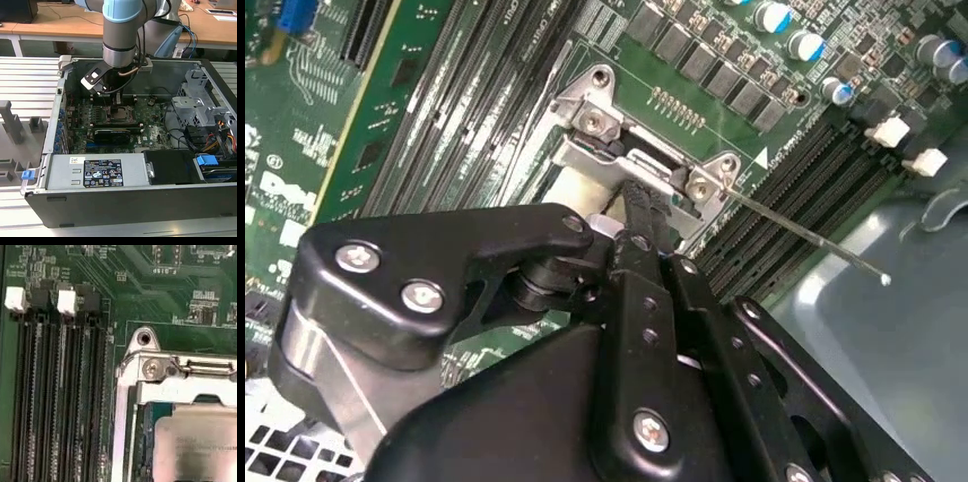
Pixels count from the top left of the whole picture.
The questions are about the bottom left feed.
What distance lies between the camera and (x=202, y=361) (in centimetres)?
16.6

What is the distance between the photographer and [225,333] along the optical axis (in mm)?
168

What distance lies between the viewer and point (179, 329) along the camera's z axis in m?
0.171

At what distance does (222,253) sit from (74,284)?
64 millimetres

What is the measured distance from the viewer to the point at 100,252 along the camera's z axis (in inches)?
6.87

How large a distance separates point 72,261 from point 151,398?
0.221 ft

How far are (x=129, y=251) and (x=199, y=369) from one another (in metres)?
0.058

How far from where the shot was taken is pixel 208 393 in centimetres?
16.4

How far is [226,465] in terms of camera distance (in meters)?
0.164

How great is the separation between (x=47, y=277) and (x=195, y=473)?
4.03 inches

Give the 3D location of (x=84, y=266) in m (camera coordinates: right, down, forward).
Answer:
(-0.014, -0.041, 0.176)

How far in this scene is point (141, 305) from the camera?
0.568 ft

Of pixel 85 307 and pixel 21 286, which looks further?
pixel 21 286

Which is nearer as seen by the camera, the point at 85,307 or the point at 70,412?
the point at 85,307

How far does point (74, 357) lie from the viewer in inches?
6.95

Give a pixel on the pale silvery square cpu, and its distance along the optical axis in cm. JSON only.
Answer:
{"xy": [205, 446], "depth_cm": 16.5}

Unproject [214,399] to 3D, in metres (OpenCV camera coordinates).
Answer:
(0.039, 0.015, 0.164)
